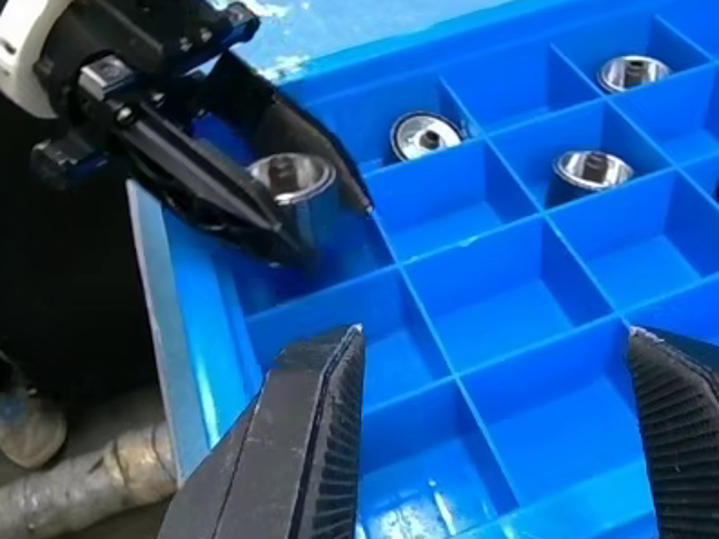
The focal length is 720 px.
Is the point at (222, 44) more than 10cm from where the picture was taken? Yes
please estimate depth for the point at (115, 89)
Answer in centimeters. Approx. 21.5cm
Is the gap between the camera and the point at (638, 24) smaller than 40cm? Yes
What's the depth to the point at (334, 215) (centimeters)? Approx. 23.7cm
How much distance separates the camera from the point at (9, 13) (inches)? Approx. 8.7in
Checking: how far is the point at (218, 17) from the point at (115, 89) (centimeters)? Approx. 4.5cm
